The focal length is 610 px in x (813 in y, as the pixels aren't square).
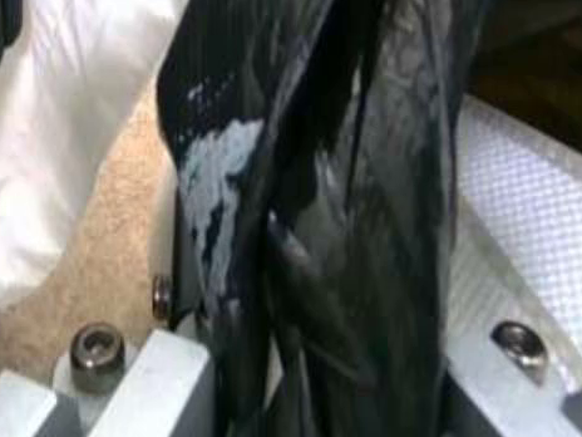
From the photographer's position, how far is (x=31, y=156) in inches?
11.58

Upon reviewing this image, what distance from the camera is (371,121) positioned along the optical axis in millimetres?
81

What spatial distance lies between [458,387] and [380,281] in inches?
0.64

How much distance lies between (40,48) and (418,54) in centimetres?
21.3

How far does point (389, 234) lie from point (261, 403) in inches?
1.18

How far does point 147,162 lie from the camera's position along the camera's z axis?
477mm

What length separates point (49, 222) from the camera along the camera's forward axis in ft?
1.04

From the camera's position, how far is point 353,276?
0.08 m

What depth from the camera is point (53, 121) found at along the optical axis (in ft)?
0.89

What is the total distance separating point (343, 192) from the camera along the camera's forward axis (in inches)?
3.27

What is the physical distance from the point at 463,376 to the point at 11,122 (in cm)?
25.2

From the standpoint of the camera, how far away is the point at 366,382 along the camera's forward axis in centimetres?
8.7

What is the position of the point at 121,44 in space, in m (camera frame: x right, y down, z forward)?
(-0.061, -0.047, 0.213)

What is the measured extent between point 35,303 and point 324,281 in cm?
35.3

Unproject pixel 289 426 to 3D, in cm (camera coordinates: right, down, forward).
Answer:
(-0.1, 2.3, 9.3)

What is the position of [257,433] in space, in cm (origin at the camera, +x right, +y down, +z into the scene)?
(-0.5, 2.5, 9.7)

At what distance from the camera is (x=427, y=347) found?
0.08 m
